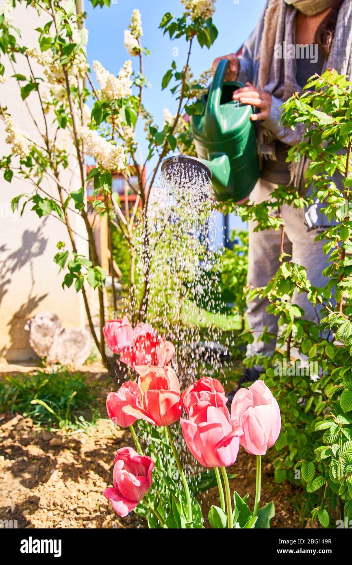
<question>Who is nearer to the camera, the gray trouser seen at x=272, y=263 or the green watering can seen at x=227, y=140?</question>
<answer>green watering can</answer>
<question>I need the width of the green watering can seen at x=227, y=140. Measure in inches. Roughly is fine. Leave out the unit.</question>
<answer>6</answer>
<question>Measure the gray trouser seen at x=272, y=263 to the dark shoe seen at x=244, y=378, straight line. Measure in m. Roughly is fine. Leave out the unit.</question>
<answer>0.37</answer>
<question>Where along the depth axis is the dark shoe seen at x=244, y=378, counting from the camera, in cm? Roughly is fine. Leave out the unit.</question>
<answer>168</answer>
